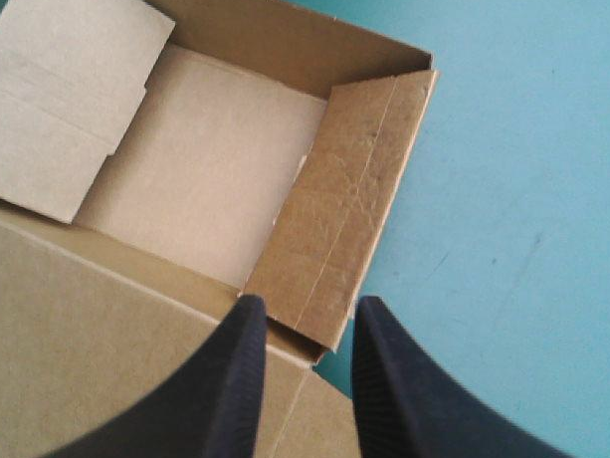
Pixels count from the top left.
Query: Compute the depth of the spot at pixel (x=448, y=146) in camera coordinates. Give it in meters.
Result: 0.399
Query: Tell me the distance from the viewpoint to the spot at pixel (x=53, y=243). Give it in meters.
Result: 0.300
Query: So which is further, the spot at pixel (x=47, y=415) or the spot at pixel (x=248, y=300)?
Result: spot at pixel (x=47, y=415)
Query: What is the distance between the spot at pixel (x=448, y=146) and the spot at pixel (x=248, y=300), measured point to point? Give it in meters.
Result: 0.323
